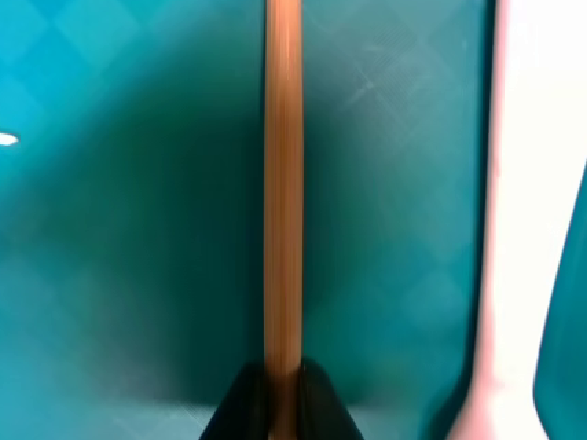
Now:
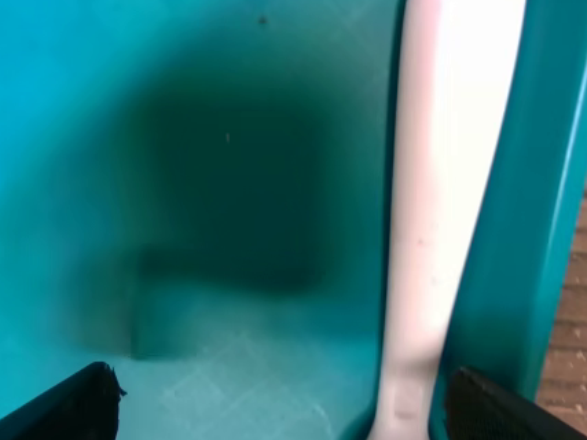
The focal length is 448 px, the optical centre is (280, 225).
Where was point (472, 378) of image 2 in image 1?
on the gripper
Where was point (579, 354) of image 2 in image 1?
out of view
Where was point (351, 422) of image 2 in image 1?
[435, 391]
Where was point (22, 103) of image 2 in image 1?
[69, 40]
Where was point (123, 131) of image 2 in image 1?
[183, 68]
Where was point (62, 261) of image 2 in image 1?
[112, 220]
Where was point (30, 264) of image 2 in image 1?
[76, 225]
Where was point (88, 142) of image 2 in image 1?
[144, 82]
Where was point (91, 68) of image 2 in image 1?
out of view
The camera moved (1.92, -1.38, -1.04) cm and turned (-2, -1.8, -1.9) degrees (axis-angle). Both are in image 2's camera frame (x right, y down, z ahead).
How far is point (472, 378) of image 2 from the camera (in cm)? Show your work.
Same point in image 1: it moves with the camera, so can't triangulate
Depth ≈ 8.4 cm
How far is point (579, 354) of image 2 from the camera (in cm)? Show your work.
Same point in image 1: out of view, so can't triangulate
Depth ≈ 10.6 cm
